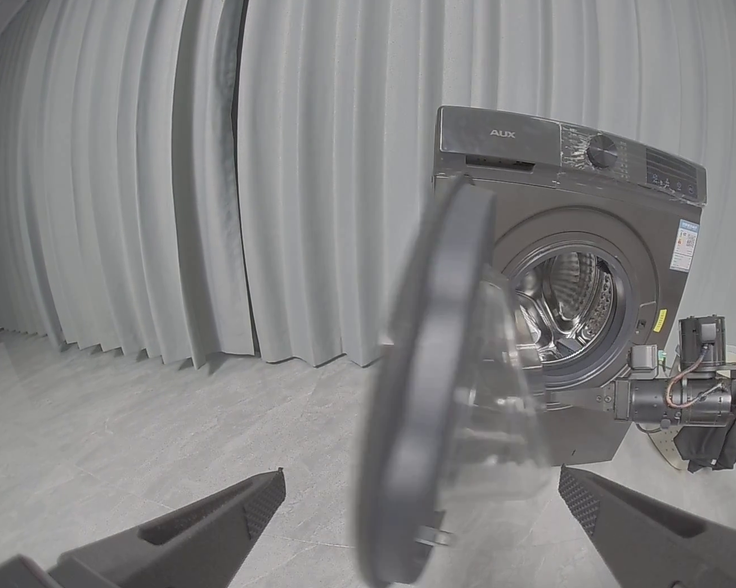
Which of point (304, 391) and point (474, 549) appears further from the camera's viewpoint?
point (304, 391)

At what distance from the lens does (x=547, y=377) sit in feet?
1.847

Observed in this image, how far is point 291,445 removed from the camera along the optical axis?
807 millimetres

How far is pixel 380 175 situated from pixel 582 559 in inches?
50.07

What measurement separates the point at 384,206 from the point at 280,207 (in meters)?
0.387

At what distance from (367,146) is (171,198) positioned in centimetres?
70.8

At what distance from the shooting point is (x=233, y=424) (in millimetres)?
897

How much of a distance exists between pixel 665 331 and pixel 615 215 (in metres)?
0.321

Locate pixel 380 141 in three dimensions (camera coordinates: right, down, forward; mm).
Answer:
(30, -545, 996)

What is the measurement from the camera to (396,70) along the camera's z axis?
2.948 ft

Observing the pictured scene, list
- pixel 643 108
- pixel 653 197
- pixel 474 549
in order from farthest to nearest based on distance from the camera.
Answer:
pixel 643 108
pixel 474 549
pixel 653 197

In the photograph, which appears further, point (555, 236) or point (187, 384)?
point (187, 384)

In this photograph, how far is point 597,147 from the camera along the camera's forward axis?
0.388 meters

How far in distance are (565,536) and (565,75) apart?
1441 mm

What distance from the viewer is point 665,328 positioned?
1.488ft

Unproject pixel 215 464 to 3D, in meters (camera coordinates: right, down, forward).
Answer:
(-0.459, 0.475, 0.730)

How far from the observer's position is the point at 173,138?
2.970ft

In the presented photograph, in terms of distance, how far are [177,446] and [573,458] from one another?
1.192m

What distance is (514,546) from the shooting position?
447mm

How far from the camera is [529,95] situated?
2.670 ft

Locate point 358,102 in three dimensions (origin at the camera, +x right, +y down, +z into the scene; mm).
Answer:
(-49, -644, 908)

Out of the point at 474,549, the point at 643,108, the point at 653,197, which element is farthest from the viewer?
the point at 643,108

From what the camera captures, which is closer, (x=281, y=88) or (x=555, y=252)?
(x=555, y=252)
